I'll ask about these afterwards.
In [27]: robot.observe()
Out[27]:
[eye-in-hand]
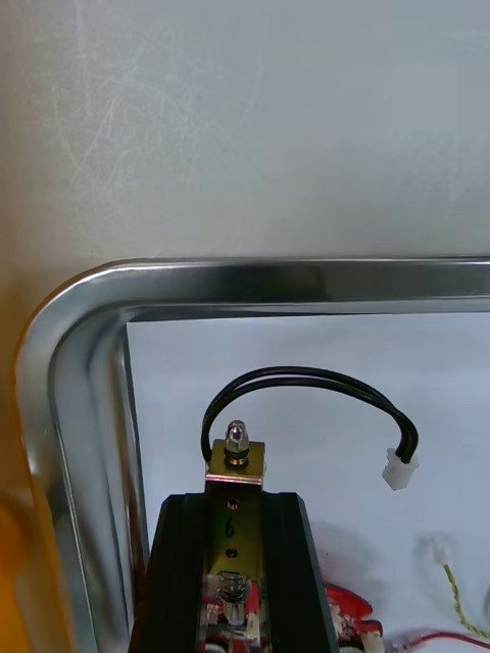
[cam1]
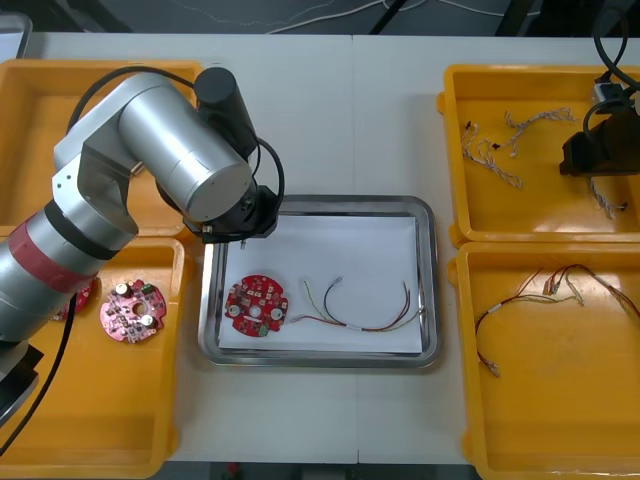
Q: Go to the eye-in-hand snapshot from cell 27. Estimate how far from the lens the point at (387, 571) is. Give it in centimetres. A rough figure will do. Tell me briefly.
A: Around 18 centimeters.
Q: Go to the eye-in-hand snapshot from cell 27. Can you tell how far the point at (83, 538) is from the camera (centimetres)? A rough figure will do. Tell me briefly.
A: Maybe 13 centimeters.
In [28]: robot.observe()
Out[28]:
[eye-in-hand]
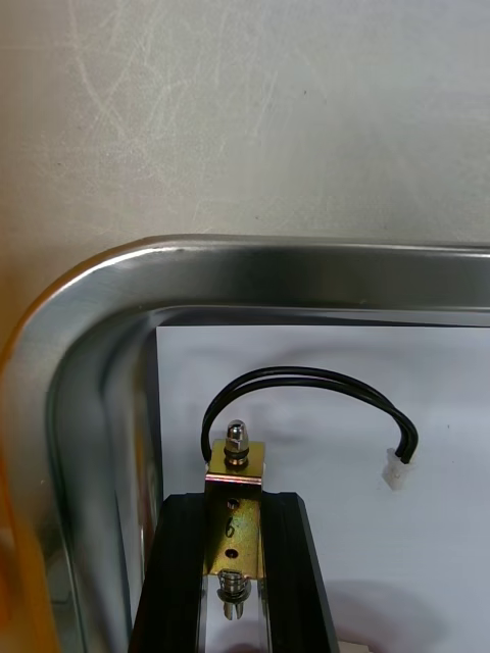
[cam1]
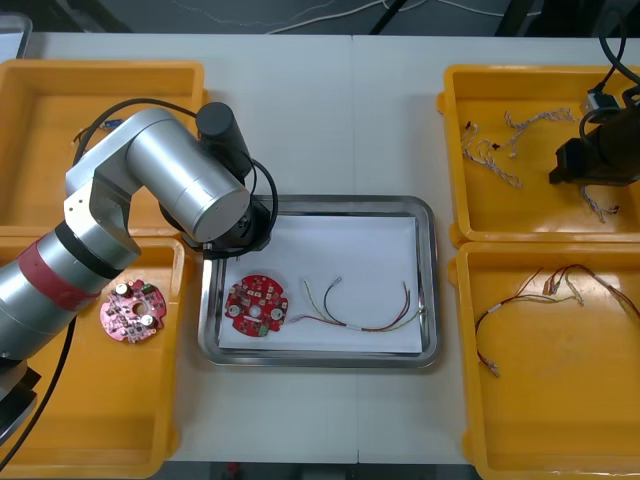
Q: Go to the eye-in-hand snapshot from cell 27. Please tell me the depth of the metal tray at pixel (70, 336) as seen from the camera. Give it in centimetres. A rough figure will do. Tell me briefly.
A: Looks like 11 centimeters.
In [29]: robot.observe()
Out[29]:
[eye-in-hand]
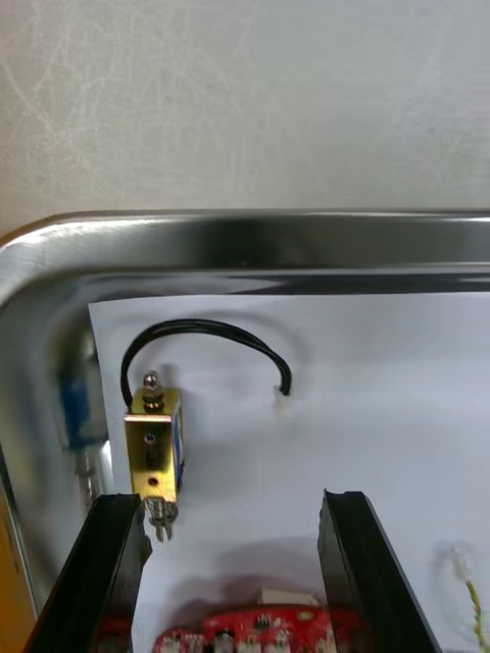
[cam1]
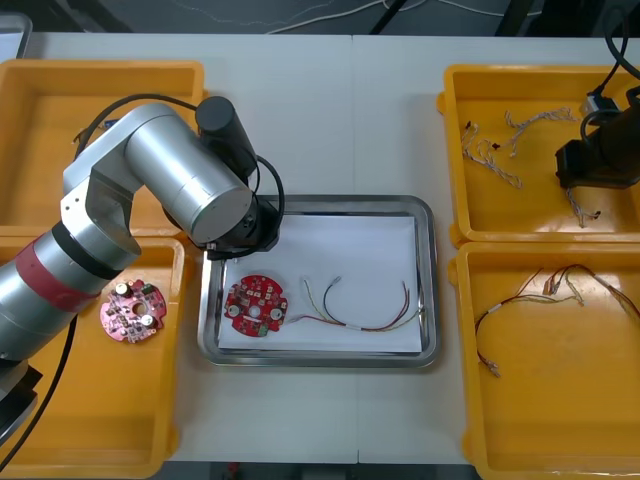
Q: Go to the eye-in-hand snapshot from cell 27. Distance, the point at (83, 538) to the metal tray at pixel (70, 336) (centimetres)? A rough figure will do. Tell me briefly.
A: They're about 7 centimeters apart.
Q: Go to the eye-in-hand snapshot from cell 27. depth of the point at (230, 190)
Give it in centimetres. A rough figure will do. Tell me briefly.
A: Close to 13 centimeters.
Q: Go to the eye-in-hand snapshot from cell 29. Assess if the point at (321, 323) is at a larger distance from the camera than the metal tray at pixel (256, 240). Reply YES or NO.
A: YES.
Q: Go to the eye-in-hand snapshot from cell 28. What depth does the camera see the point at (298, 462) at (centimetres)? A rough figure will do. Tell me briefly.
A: Estimated at 11 centimeters.
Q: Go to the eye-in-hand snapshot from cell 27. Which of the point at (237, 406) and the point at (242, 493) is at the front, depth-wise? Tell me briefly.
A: I'd say the point at (242, 493).
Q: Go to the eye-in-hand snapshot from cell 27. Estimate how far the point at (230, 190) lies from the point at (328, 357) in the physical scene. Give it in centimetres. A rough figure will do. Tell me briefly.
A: I get 7 centimeters.
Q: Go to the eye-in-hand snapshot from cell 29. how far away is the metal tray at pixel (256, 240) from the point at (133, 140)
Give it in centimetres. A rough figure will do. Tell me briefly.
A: Roughly 5 centimeters.
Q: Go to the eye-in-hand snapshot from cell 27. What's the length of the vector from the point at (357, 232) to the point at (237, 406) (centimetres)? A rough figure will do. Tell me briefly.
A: It comes to 7 centimeters.
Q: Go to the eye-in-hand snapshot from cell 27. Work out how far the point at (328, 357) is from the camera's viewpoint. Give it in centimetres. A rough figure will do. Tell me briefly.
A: It's 14 centimeters away.
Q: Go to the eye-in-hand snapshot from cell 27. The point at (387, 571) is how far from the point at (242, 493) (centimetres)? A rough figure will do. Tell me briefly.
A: It's about 13 centimeters.
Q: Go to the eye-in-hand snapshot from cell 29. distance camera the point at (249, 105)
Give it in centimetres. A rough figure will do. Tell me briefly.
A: It's about 10 centimeters away.
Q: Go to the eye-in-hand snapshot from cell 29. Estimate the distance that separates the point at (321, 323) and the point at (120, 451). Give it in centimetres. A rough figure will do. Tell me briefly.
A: I get 7 centimeters.
